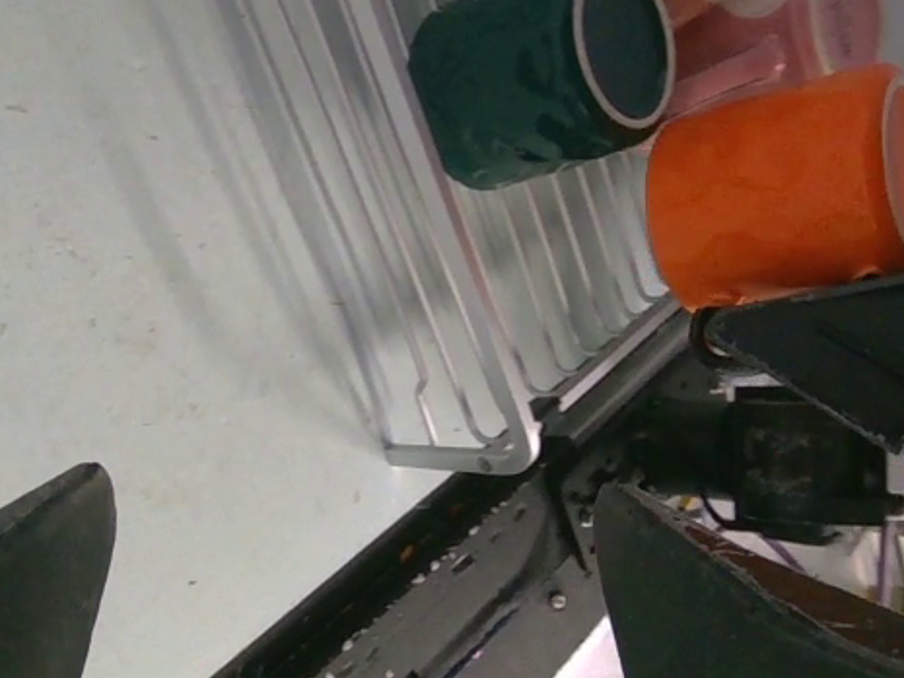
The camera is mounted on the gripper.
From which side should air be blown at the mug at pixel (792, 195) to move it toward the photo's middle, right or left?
right

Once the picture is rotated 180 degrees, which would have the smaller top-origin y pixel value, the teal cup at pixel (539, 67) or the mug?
the mug

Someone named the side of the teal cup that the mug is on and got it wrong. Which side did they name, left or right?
left

